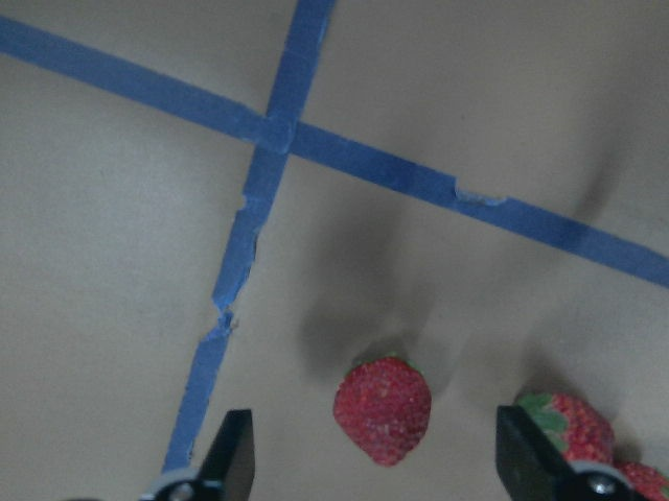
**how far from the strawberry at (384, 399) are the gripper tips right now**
roughly 1.9 cm

